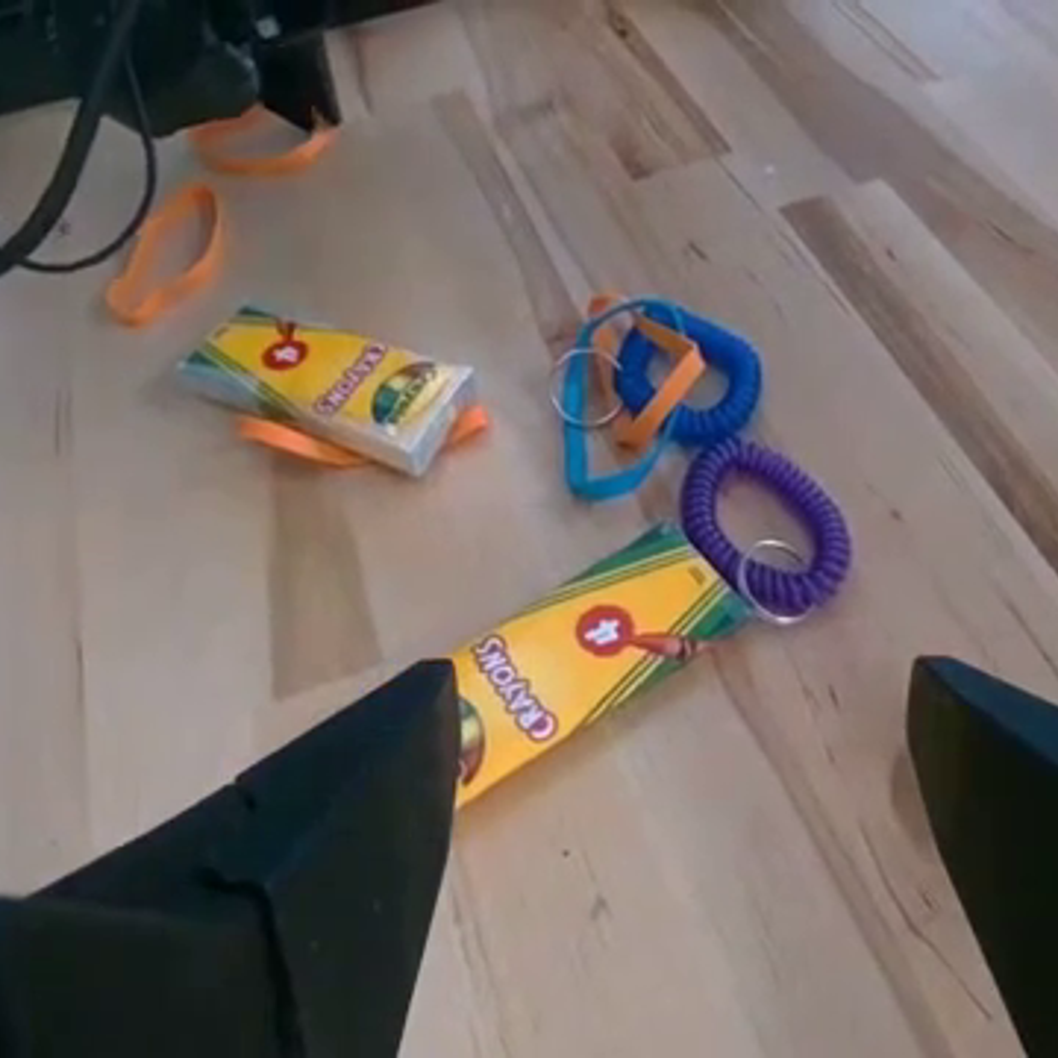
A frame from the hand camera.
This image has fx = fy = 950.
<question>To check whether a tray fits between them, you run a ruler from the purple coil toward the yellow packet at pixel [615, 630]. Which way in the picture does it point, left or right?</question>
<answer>left</answer>
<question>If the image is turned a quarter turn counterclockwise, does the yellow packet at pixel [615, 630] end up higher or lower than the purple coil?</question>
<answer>lower</answer>
